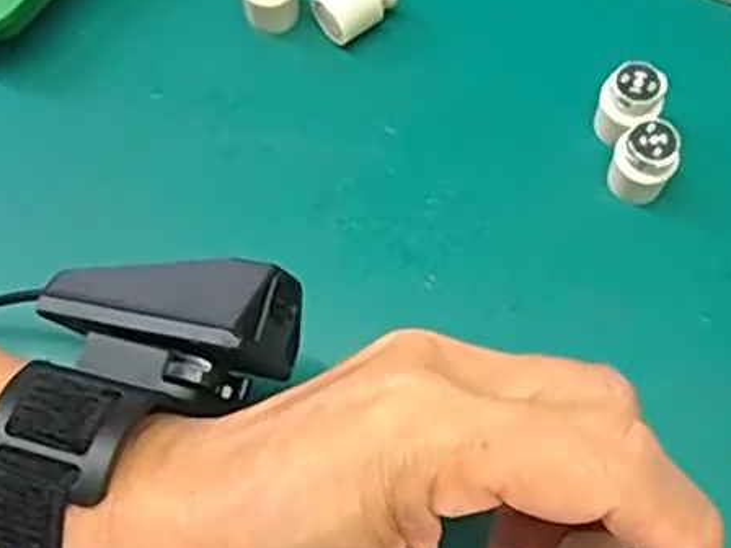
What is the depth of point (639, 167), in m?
0.316
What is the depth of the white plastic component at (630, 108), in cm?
33.2
